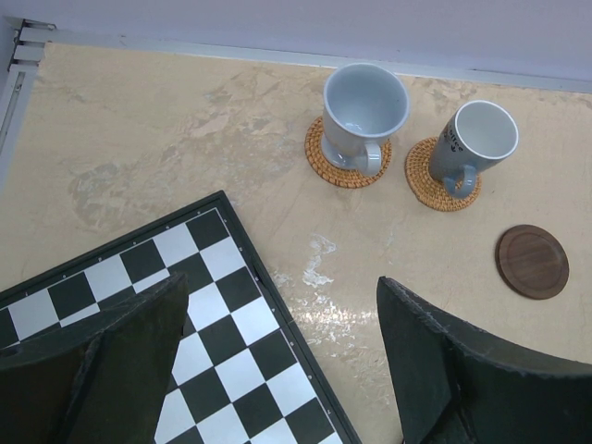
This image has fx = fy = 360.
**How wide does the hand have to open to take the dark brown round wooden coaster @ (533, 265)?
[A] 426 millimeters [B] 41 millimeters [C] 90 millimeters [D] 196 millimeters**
C

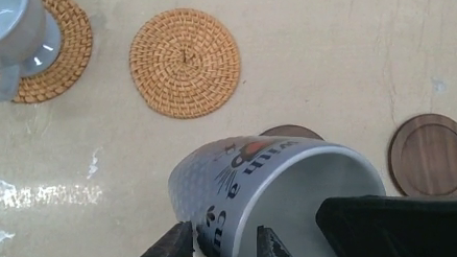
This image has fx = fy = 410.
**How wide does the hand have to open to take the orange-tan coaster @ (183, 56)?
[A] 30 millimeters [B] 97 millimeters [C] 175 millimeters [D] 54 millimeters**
B

